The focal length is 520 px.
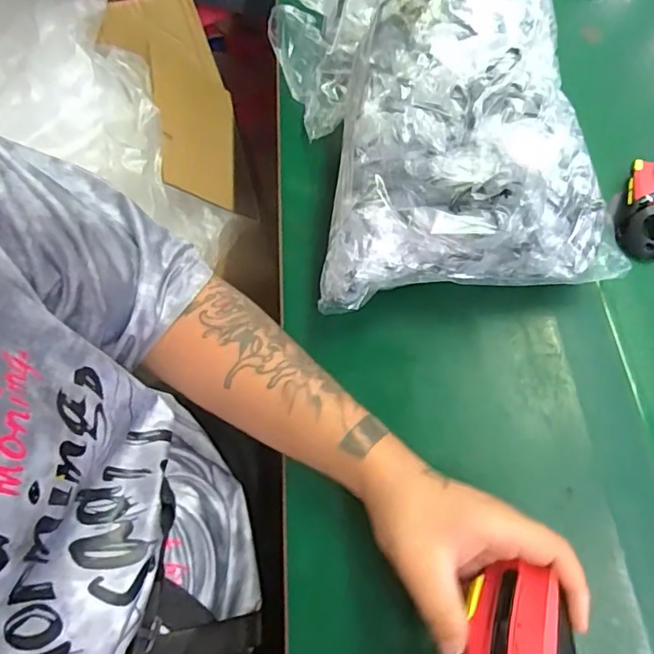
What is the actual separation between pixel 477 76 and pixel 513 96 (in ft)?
0.116

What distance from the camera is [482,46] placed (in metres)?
0.381

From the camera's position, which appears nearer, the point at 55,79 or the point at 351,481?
the point at 351,481

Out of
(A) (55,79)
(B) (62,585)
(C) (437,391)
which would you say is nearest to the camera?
(B) (62,585)

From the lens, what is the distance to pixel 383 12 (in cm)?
45.0

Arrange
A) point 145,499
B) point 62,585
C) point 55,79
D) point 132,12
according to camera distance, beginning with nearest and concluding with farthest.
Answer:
point 62,585 < point 145,499 < point 55,79 < point 132,12

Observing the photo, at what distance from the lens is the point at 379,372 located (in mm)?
464

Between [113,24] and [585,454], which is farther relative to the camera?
[113,24]

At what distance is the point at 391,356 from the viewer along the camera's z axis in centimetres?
46.2

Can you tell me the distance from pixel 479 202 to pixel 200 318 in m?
0.233

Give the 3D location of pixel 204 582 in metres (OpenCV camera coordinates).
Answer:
(-0.084, 0.190, 0.435)

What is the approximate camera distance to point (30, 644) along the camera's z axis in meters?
0.315

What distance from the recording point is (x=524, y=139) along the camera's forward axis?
0.385 meters

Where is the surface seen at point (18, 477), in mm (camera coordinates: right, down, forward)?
(-146, 71, 299)

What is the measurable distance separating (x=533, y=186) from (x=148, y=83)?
762 mm

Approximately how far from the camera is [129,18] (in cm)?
96.7

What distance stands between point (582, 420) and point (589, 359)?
55mm

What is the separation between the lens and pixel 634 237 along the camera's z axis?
458 millimetres

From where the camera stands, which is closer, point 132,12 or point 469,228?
point 469,228

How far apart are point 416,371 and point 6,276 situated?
0.290 metres

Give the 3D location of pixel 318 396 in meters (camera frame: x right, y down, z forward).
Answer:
(-0.001, 0.050, 0.401)

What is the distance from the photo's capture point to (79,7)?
799 millimetres

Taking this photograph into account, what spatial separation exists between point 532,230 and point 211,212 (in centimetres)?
60.7
